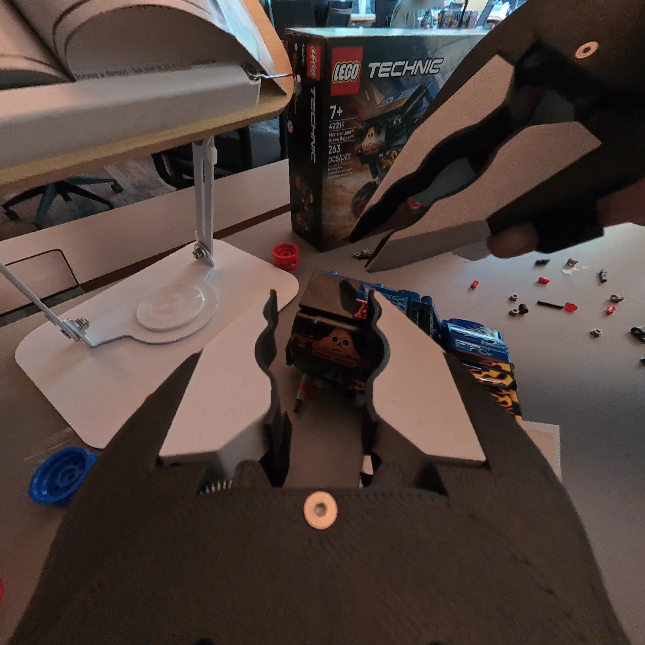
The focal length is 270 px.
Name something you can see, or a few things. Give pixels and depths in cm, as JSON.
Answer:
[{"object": "smooth grey table", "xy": [575, 401], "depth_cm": 21.9}, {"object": "blue hub", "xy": [57, 474], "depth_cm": 16.7}, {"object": "red ribbed wheel hub", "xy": [285, 256], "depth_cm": 32.1}, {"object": "cardboard set box", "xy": [349, 139], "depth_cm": 26.4}, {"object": "lego truck", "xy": [335, 335], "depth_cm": 15.2}]

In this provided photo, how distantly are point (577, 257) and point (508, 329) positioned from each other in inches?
7.43

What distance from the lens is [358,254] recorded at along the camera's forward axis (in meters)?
0.338

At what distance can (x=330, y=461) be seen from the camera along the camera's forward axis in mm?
186

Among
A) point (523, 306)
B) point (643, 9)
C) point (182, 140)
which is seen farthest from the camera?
point (523, 306)

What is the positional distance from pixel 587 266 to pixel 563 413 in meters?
0.234

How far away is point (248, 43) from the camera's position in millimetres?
160

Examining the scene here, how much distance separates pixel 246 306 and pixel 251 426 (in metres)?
0.223

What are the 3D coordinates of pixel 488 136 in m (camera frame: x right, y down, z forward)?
(0.080, -0.089, 0.130)

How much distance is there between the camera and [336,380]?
196 mm

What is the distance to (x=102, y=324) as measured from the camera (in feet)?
0.834

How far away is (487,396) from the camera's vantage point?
0.250 feet

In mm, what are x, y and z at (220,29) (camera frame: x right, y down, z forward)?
(-51, -146, 135)

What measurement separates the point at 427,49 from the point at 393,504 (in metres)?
0.352

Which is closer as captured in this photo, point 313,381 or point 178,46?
point 178,46

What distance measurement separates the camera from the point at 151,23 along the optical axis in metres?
0.123

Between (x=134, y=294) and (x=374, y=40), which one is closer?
(x=374, y=40)

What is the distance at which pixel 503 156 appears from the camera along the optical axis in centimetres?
11.6
